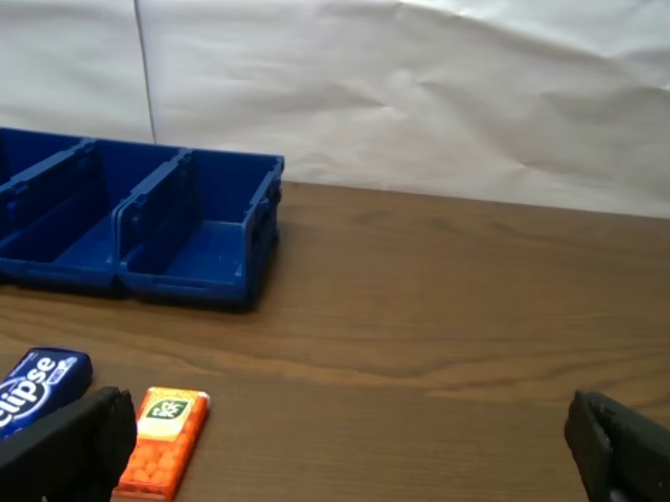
(1) Which direction, right or left, do you sweep the blue mint pack to get it closer to the gripper, as the camera sees it?
Solution: Right.
(2) If you covered the left half of this photo with your hand, would most of the blue mint pack still be visible?
Solution: No.
